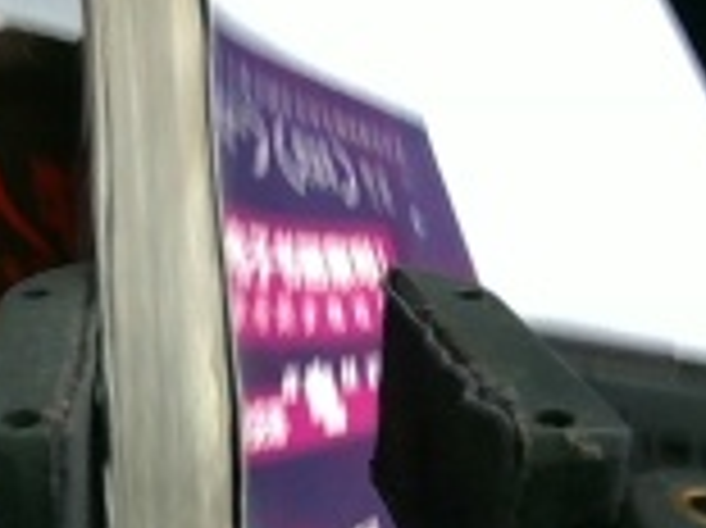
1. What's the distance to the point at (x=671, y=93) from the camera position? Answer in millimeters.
Estimated at 514 mm.
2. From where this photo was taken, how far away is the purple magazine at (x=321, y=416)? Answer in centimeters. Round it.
It's 18 cm away.
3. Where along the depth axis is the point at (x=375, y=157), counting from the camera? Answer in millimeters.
Approximately 239 mm.
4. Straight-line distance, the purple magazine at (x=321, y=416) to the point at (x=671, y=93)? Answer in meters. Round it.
Somewhere around 0.39 m.
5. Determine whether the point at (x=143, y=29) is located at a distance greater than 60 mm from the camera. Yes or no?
Yes
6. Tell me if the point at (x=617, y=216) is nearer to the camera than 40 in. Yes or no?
Yes
